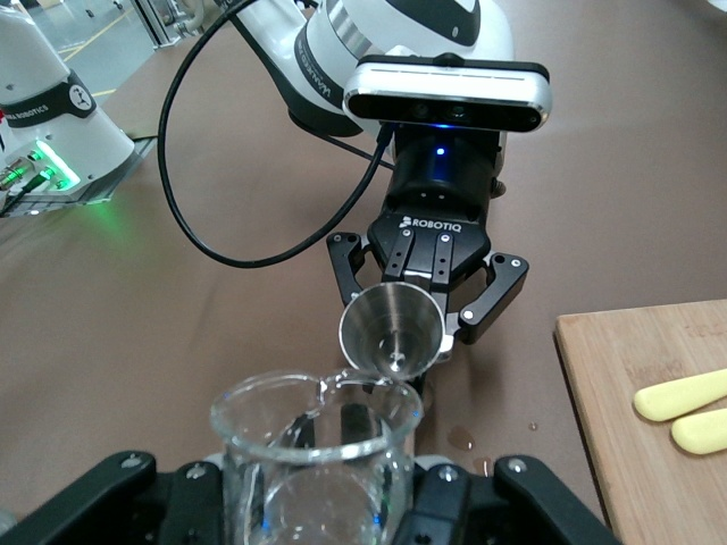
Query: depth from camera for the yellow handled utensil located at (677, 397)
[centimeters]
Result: 27.8
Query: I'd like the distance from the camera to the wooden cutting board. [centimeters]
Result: 25.5
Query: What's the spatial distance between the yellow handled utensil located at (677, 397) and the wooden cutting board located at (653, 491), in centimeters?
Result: 6.2
